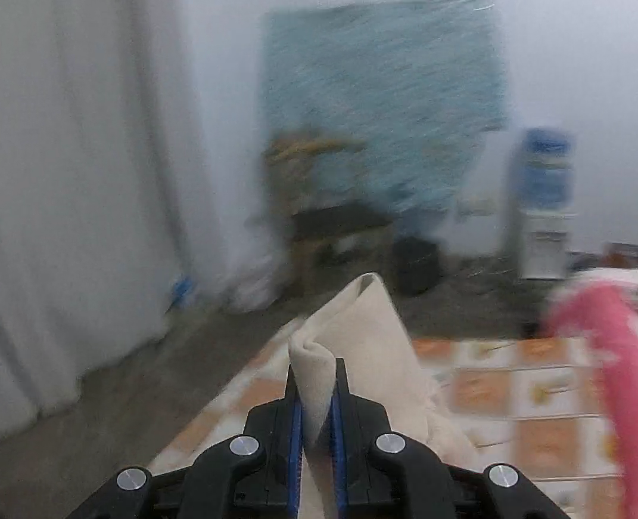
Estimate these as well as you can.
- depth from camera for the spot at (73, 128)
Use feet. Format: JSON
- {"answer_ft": 4.0}
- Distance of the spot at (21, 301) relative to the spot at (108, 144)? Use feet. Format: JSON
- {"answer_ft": 2.6}
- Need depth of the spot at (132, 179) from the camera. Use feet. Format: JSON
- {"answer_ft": 5.1}
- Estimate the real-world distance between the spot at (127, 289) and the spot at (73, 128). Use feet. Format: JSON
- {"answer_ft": 2.6}
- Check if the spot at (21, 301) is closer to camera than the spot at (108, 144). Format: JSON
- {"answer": true}
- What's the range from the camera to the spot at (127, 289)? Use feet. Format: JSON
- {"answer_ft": 5.1}
